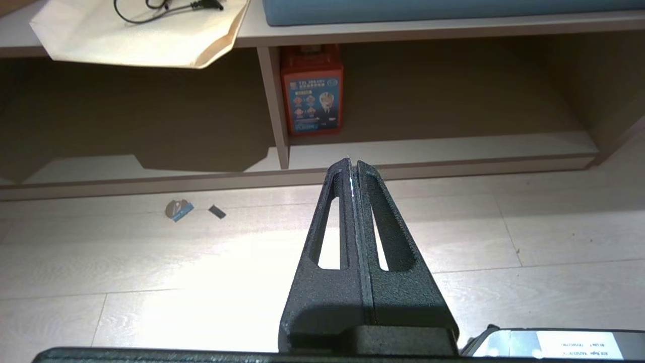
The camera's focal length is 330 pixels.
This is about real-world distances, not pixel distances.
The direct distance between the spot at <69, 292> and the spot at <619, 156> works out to 141.2 cm.
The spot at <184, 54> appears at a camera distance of 46.6 cm.
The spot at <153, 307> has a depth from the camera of 69.4 cm.
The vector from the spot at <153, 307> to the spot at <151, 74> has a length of 66.1 cm.
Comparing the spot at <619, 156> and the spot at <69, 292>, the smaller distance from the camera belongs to the spot at <69, 292>.
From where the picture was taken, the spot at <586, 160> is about 83.0 cm away.
